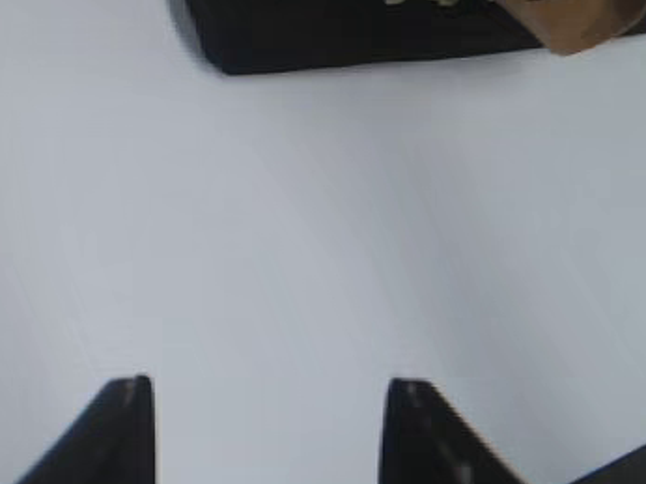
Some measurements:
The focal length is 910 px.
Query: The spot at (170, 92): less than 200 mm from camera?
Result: no
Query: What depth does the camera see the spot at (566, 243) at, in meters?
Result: approximately 0.344 m
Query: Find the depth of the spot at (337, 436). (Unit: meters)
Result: approximately 0.295 m
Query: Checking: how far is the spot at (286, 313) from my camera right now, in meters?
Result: approximately 0.296 m
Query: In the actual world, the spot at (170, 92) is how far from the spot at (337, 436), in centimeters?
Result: approximately 12.3 cm
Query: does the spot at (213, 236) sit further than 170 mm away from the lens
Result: yes
